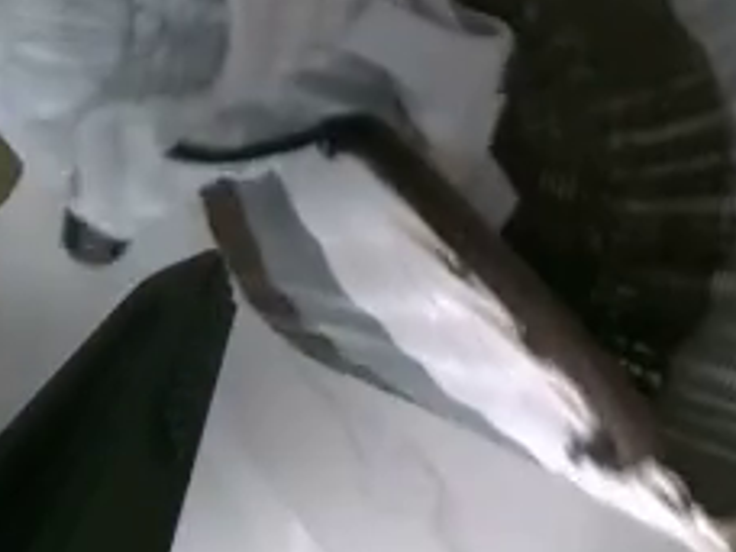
- Tell me the distance from the viewpoint to the spot at pixel (673, 66). No need to be exact.
- Approximately 0.67 m.
- Tell me the distance from the viewpoint to the spot at pixel (585, 263). No need to be exact.
- Approximately 0.75 m.
- Tell me the distance from the viewpoint to the spot at pixel (311, 324). No need to be exact.
- Approximately 0.59 m.
- Tell me the distance from the viewpoint to the spot at pixel (724, 276). No need to be exact.
- Approximately 0.67 m.
- Tell me the distance from the viewpoint to the spot at pixel (708, 472). No need to be exact.
- Approximately 0.58 m.
- Tell me the distance from the viewpoint to the spot at pixel (75, 269). No need to be exact.
- Approximately 0.74 m.
